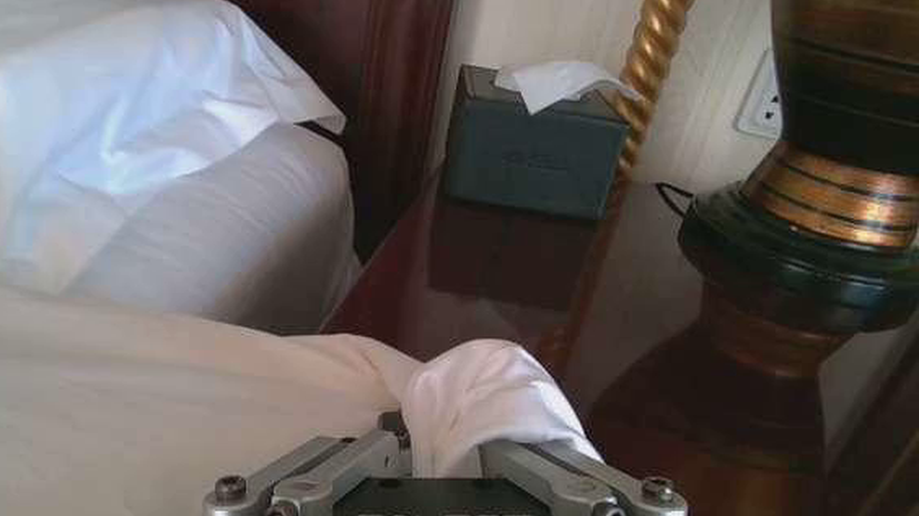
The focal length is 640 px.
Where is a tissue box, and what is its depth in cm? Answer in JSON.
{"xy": [551, 161], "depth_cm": 45.0}
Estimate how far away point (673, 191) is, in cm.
57.3
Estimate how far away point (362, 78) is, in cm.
68.2
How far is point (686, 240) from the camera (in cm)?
47.6
